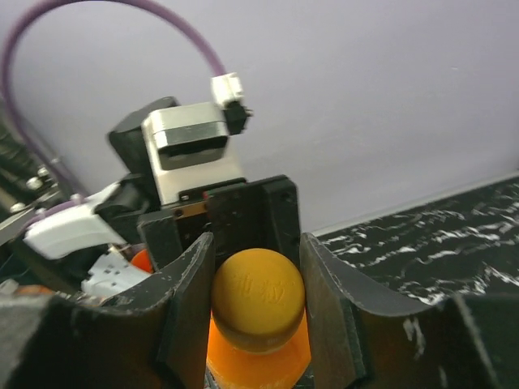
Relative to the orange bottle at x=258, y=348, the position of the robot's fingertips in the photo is higher.
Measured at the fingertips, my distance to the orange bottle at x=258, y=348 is 2 inches.
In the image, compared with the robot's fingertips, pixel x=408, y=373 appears lower.
